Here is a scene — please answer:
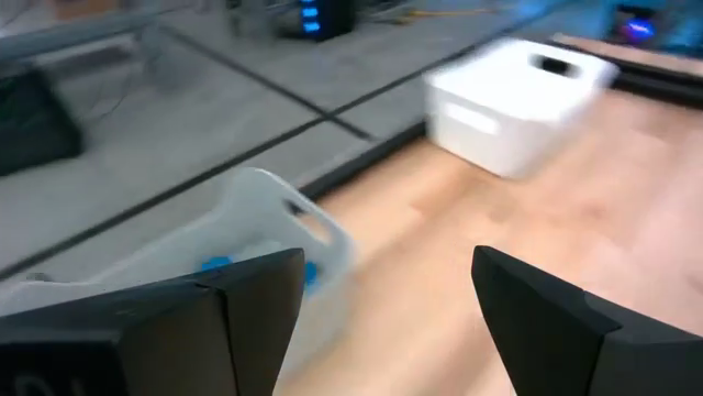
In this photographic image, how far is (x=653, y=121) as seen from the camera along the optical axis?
47.0 centimetres

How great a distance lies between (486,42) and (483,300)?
10.821 feet

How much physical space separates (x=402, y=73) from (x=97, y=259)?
6.940 ft

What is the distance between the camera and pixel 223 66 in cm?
284.3

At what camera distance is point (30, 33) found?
6.535 feet

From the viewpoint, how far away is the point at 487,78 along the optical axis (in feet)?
1.551

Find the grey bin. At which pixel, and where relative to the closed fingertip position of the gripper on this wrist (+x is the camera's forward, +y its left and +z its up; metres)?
[237,238], offset (0.211, 0.116, -0.014)

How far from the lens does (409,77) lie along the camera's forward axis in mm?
2497

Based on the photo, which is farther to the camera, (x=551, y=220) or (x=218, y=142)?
(x=218, y=142)

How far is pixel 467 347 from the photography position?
0.261 metres

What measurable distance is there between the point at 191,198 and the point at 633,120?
1.647m

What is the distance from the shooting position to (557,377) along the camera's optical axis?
6.9cm

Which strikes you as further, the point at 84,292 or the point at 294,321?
the point at 84,292

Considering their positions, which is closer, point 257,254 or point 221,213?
point 221,213

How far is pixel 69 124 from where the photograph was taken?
6.573 ft

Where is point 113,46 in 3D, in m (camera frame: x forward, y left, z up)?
(2.468, 1.691, 1.085)

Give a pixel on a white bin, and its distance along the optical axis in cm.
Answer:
[516, 94], 51.3 cm

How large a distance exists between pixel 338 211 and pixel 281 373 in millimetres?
176

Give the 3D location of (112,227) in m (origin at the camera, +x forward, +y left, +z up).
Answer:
(1.551, 1.066, -0.111)
